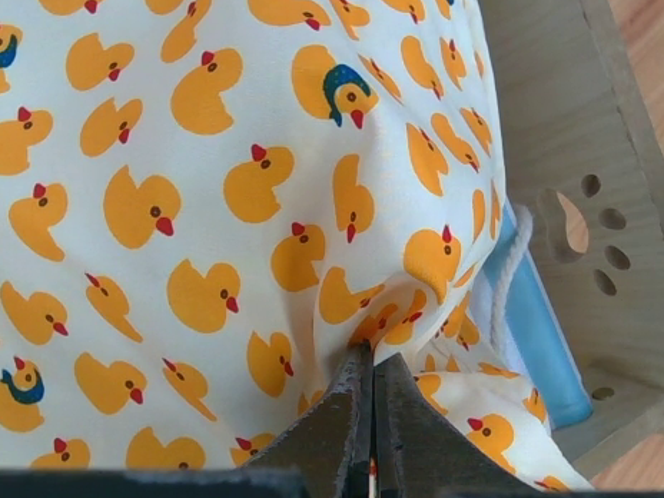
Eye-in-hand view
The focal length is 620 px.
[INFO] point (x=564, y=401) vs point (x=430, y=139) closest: point (x=430, y=139)
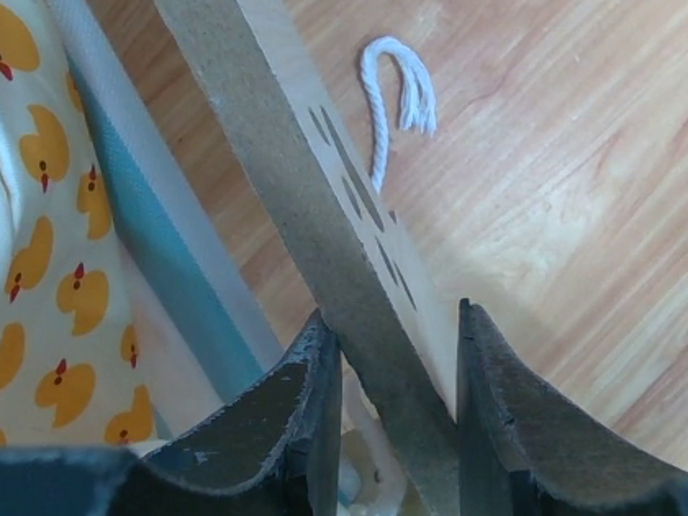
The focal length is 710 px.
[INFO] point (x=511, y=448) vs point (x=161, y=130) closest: point (x=511, y=448)
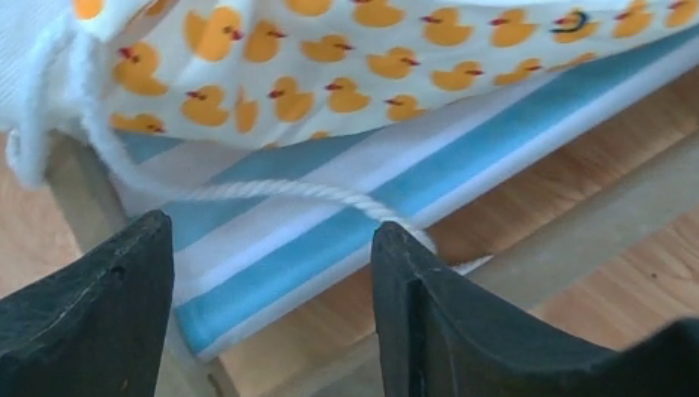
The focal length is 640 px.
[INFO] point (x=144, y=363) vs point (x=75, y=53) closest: point (x=144, y=363)
